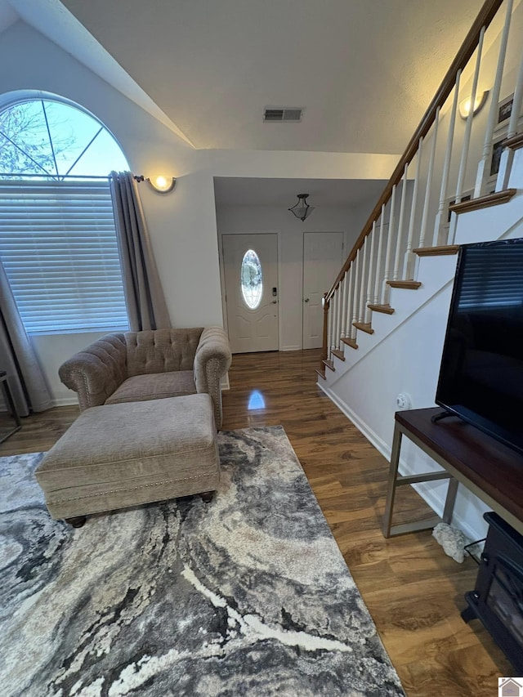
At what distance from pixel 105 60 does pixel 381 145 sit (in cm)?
255

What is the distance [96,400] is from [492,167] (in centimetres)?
348

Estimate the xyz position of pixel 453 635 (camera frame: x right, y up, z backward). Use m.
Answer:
(0.72, -1.08, -1.04)

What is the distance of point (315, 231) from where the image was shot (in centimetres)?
434

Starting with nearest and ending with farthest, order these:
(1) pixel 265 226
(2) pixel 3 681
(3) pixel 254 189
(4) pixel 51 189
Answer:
(2) pixel 3 681 → (4) pixel 51 189 → (3) pixel 254 189 → (1) pixel 265 226

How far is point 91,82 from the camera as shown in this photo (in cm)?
244

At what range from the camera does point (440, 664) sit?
96 centimetres

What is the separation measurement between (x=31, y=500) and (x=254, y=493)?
141cm

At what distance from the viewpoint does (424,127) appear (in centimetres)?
151

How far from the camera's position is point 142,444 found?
1.46m

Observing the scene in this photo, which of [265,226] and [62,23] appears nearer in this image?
[62,23]

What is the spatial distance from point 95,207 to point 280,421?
9.04 ft

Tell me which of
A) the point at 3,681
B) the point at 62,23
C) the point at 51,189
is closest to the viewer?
the point at 3,681

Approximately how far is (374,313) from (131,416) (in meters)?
1.81

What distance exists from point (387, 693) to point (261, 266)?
4.21 m

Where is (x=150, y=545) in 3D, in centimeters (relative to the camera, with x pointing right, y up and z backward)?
(-57, -101, -142)

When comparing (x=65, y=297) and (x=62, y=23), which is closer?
(x=62, y=23)

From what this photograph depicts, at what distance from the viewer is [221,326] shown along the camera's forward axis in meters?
3.09

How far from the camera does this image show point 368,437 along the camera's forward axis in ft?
7.33

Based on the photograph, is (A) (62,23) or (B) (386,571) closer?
(B) (386,571)

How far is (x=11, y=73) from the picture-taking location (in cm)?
235

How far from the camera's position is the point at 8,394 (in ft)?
8.24

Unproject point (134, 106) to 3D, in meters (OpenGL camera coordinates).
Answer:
(-1.16, 2.22, -2.53)
